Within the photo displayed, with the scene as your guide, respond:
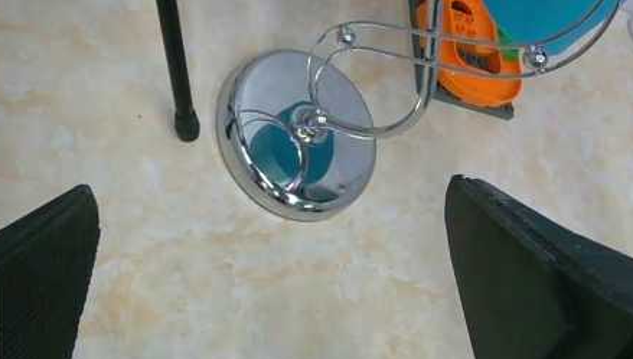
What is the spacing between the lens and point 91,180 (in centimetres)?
42.3

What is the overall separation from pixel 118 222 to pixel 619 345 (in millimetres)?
387

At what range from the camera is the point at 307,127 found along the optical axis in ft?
1.643

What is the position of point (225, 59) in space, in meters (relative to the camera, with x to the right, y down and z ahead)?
(-0.076, -0.100, 0.510)

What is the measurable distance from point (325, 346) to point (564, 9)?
293 millimetres

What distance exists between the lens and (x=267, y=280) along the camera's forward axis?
0.476m

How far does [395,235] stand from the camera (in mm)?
556

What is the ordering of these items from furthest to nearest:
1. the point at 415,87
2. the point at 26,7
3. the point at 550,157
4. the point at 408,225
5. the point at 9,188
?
the point at 550,157 → the point at 415,87 → the point at 408,225 → the point at 26,7 → the point at 9,188

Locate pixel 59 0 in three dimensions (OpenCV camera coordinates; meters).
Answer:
(-0.192, -0.133, 0.443)

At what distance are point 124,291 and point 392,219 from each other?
0.802ft

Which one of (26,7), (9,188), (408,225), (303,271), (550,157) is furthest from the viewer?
(550,157)

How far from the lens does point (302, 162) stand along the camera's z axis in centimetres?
49.9

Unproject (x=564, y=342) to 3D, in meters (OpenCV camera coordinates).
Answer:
(0.035, 0.023, 0.094)

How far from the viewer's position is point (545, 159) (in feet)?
2.303

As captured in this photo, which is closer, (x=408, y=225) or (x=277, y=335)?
(x=277, y=335)

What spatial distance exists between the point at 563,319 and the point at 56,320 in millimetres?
89

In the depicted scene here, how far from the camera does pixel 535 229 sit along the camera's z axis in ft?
0.371

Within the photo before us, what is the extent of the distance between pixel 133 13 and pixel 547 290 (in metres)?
0.442

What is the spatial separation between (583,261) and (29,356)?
3.58 inches

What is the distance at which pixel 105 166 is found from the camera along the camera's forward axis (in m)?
0.431

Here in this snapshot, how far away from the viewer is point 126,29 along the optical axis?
0.467 meters

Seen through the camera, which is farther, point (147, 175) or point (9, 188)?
point (147, 175)
